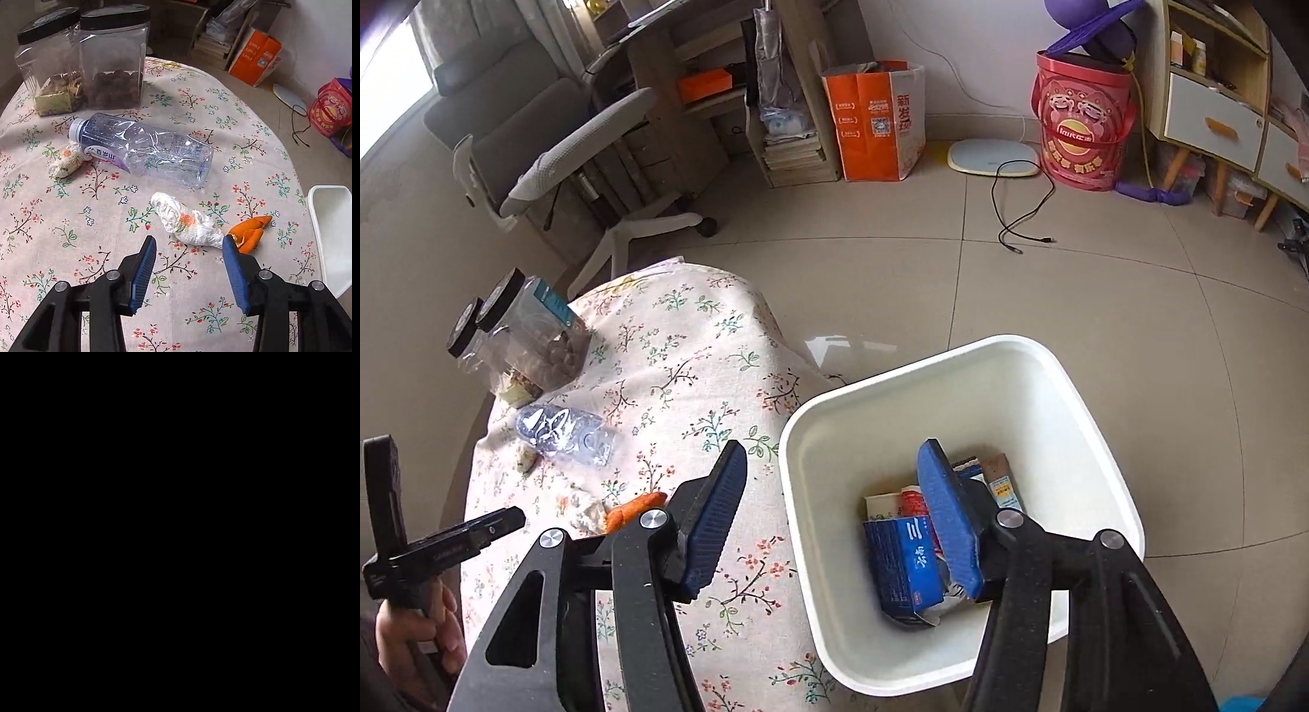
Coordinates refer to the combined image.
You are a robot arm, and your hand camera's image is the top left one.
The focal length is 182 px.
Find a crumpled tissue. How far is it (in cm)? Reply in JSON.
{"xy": [189, 222], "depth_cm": 18.4}
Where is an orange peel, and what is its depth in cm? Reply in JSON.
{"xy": [250, 233], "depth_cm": 19.9}
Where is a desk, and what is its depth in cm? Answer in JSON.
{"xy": [45, 236], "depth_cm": 16.1}
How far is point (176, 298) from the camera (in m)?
0.18
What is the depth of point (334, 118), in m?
0.77
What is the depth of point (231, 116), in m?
0.31
